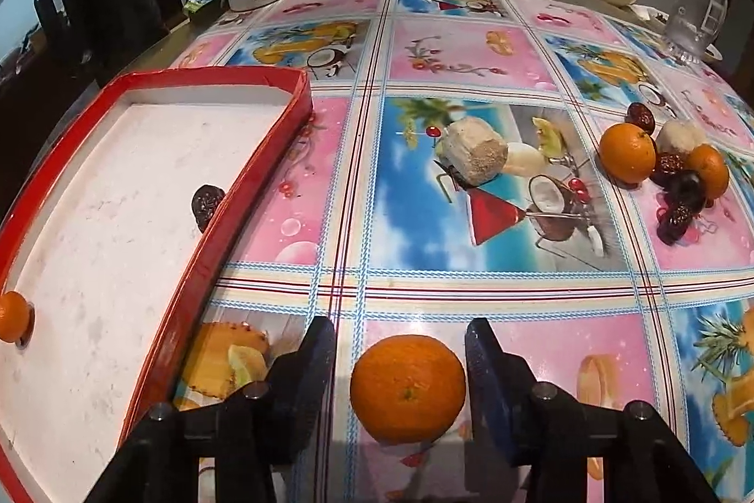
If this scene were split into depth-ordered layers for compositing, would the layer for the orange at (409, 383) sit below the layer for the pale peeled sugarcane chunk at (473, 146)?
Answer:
no
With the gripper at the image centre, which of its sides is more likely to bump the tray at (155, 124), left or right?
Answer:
left
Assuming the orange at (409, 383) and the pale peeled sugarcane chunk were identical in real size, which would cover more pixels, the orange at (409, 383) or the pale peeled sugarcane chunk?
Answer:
the orange
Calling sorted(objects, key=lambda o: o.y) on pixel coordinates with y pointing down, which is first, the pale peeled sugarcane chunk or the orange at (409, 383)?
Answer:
the pale peeled sugarcane chunk
